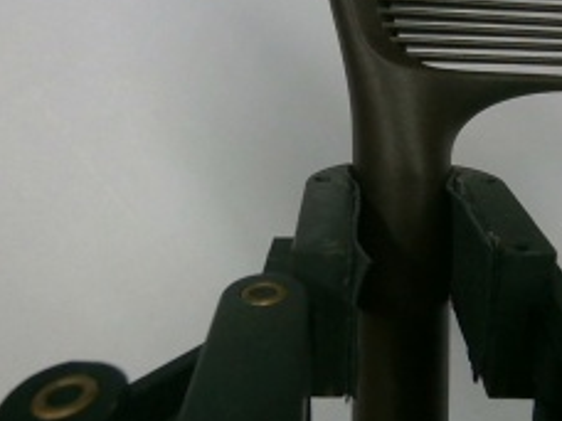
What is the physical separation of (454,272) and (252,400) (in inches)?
1.62

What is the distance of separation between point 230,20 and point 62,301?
112 millimetres

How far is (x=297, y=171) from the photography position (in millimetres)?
183

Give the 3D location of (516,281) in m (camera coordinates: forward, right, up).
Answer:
(0.064, 0.029, -0.009)

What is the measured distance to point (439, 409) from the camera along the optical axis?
0.275ft

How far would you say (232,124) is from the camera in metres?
0.189

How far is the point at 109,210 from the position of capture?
0.186 meters

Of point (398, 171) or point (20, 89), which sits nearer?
point (398, 171)

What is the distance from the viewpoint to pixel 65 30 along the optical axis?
0.205 metres

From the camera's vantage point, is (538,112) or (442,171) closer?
(442,171)

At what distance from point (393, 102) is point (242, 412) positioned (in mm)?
49

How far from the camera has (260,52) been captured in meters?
0.195

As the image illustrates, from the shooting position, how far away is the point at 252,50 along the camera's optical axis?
0.195 m

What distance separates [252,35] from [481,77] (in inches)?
5.20

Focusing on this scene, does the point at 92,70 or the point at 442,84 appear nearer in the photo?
the point at 442,84

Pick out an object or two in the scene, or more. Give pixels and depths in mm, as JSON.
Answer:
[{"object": "comb", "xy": [415, 70], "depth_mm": 79}]

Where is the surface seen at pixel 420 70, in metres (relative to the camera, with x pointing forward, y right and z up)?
(0.079, 0.021, 0.022)

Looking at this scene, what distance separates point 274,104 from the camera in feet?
0.621
